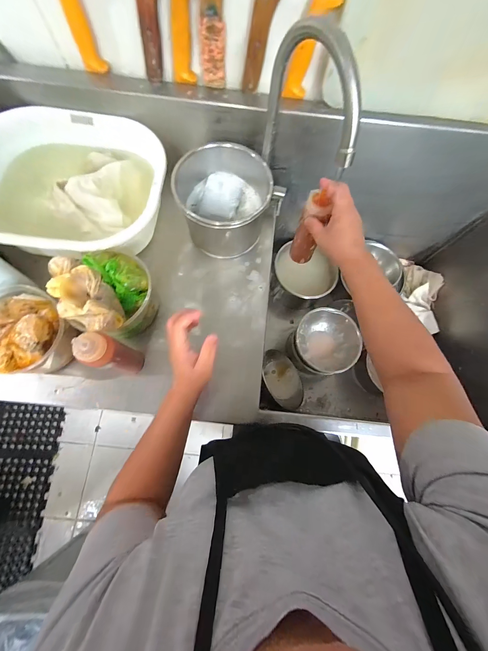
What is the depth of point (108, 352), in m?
0.369
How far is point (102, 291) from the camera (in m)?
0.370
